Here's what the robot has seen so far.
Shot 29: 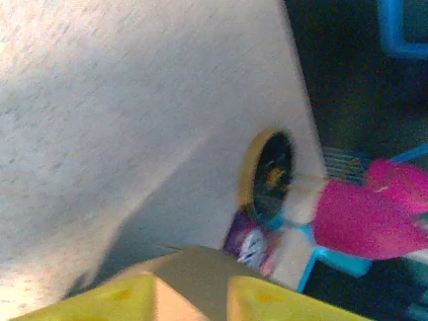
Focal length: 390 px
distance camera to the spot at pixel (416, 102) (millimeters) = 618
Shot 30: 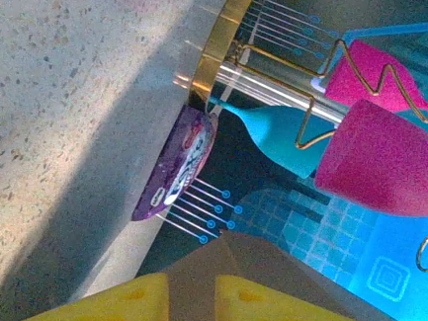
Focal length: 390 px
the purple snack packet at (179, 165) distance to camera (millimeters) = 414
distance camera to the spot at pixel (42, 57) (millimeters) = 122
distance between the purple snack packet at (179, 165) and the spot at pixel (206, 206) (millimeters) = 443
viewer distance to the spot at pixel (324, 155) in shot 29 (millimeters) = 848
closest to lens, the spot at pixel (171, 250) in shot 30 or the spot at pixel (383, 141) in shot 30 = spot at pixel (383, 141) in shot 30
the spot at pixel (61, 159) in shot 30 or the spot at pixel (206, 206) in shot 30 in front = spot at pixel (61, 159) in shot 30
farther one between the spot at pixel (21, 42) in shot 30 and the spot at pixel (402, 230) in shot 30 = spot at pixel (402, 230) in shot 30
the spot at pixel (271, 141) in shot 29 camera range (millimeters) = 597
